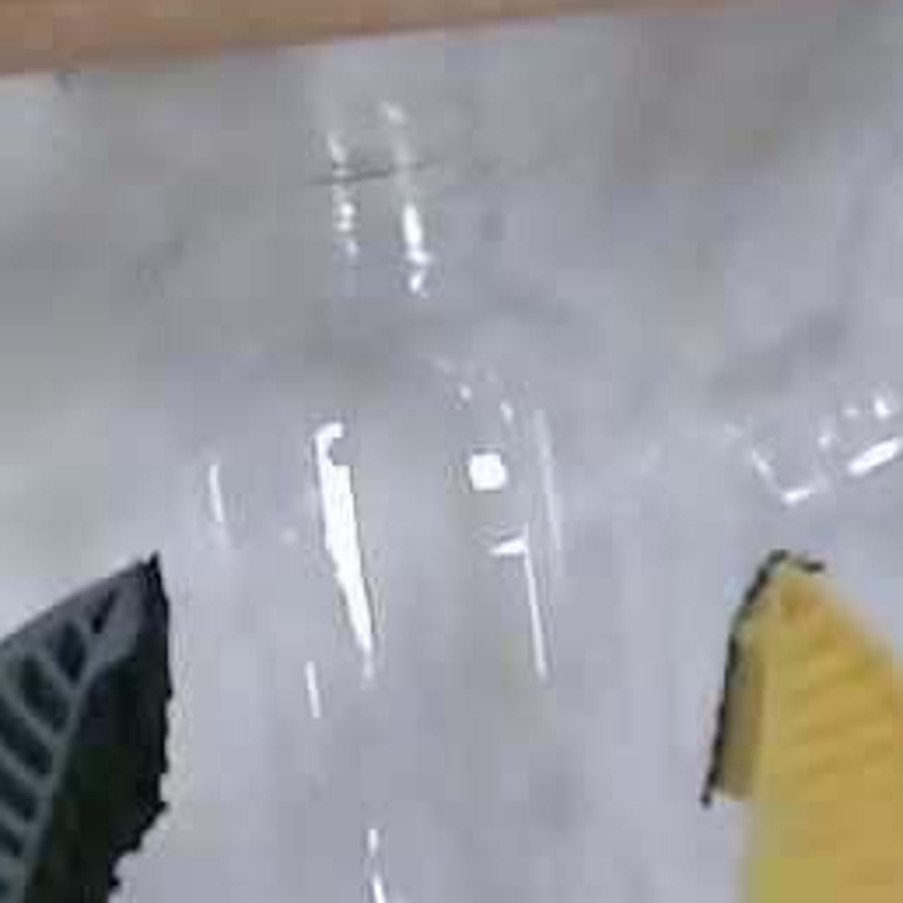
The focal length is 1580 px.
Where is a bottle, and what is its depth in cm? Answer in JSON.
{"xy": [411, 684], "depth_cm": 16.3}
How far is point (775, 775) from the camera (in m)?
0.103
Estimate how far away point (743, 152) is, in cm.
15.4
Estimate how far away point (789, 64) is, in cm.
15.2
